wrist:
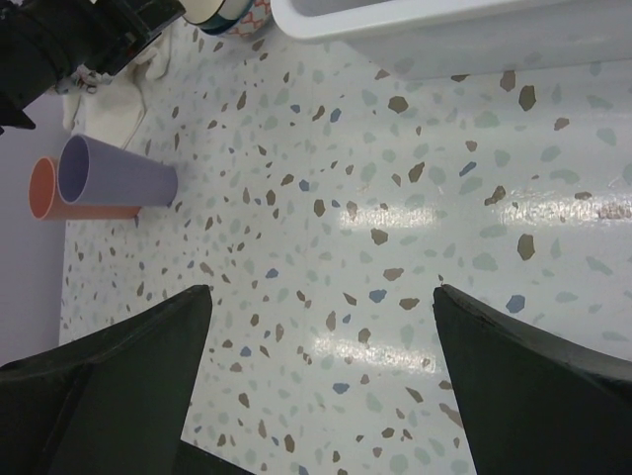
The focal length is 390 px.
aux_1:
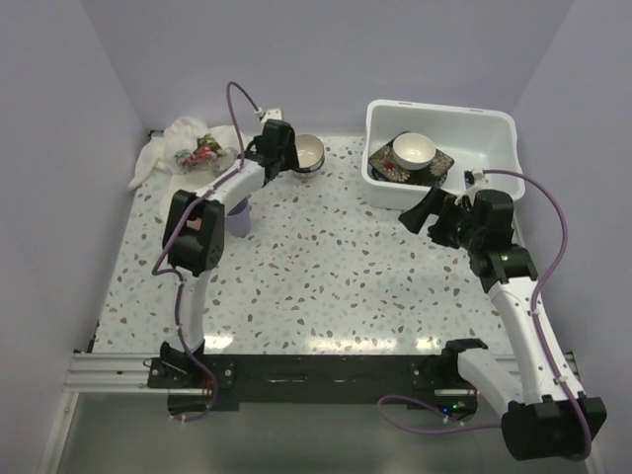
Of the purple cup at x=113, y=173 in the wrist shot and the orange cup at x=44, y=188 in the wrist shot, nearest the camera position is the purple cup.
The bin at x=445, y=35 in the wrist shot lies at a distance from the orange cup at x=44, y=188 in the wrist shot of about 57.3 cm.
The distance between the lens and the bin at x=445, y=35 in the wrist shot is 24.6 cm.
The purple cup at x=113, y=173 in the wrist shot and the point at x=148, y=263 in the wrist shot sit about 16.7 cm from each other.
